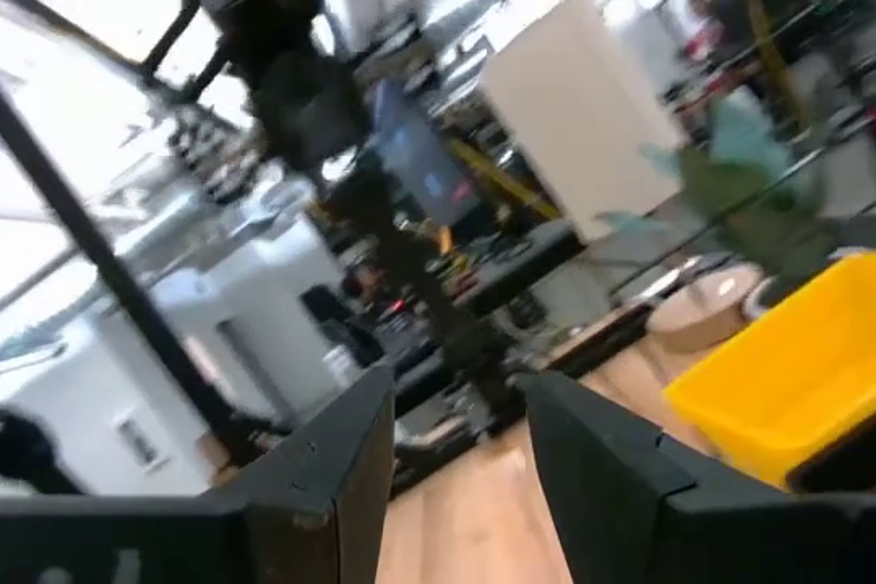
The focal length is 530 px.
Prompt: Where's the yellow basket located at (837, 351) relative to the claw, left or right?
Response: Right, I think.

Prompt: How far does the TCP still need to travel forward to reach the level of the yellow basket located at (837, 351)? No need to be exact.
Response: That'd be 8 in.

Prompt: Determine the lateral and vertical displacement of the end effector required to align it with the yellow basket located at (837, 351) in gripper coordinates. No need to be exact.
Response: You'd move 10 in to the right and 4 in down.

